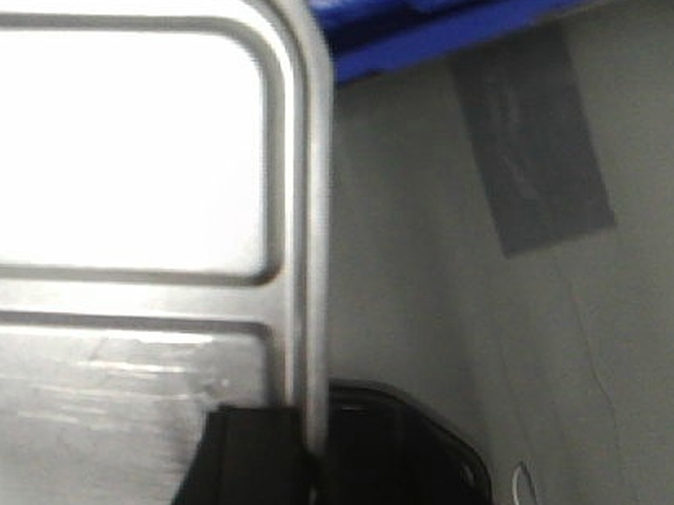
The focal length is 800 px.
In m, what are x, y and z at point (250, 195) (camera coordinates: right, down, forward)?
(-0.013, -0.009, 0.123)

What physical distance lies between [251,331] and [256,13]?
0.158 feet

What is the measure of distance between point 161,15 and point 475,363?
2.921 feet

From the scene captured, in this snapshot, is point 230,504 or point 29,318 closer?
point 230,504

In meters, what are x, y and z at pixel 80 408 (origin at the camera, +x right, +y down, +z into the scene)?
(-0.043, 0.026, 0.132)

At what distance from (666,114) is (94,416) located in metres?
0.93

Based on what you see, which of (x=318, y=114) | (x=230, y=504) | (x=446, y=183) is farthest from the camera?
(x=446, y=183)

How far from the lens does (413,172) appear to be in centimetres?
95.5

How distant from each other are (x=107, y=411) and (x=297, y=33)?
6.8 centimetres

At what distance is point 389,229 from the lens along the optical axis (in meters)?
0.96

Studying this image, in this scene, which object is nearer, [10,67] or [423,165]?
[10,67]

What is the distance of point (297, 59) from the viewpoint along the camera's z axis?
0.390ft

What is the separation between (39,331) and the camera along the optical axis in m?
0.13

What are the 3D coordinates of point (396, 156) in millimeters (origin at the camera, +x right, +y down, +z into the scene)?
(70, -115, 954)

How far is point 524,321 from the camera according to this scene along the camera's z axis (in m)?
0.96

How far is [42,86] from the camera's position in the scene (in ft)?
0.40

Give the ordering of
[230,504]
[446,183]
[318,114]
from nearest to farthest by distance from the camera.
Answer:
[230,504] < [318,114] < [446,183]

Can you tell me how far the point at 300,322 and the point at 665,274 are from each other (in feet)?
3.01

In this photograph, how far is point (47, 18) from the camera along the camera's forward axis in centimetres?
11.9

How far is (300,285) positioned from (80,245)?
0.117 ft

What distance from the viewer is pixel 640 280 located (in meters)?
0.96

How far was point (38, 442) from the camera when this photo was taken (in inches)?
5.27

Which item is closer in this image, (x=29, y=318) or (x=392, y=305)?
(x=29, y=318)
